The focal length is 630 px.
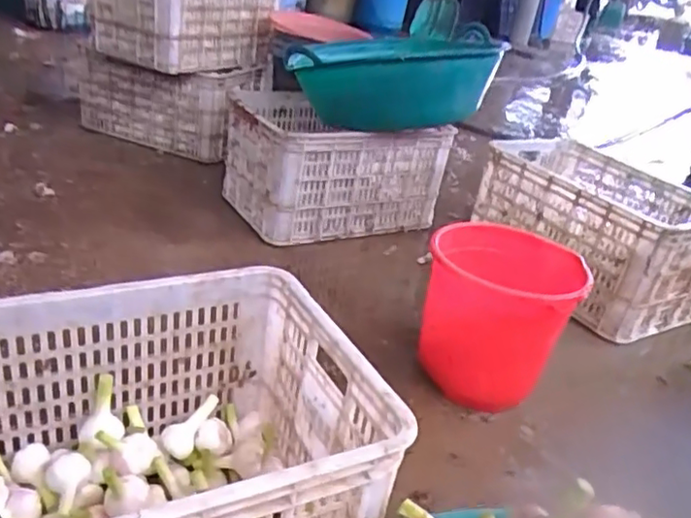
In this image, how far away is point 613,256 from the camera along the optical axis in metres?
1.39

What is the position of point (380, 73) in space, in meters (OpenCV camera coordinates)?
(0.082, -0.430, 1.447)

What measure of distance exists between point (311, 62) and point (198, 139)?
0.67 meters

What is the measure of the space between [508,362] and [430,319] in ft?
0.50

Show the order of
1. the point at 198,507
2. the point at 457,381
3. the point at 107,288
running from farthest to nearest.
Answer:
1. the point at 457,381
2. the point at 107,288
3. the point at 198,507

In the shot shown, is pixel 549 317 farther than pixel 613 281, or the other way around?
pixel 613 281

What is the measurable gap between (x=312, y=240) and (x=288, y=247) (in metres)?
0.07

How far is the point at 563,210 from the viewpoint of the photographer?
1.48 meters

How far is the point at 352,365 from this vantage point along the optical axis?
0.70 metres

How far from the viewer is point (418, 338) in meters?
1.19

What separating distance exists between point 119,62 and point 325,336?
5.140 ft

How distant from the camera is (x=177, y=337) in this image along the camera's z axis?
2.750ft

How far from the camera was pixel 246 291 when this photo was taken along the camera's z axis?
85.8 centimetres

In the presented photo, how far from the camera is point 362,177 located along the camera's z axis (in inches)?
62.81

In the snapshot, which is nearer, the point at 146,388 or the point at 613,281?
the point at 146,388

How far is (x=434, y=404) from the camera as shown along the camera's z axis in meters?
1.11

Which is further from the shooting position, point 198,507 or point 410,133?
point 410,133

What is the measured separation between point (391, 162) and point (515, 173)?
32.5cm

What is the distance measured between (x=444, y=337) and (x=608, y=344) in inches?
19.69

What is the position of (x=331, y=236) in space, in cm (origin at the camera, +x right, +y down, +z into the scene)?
(-3.7, -6.0, 164.5)

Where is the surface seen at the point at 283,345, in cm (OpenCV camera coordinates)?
(-8.7, 12.2, 87.8)

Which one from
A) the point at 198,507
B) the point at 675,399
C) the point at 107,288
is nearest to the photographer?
the point at 198,507

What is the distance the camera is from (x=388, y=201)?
1690 millimetres
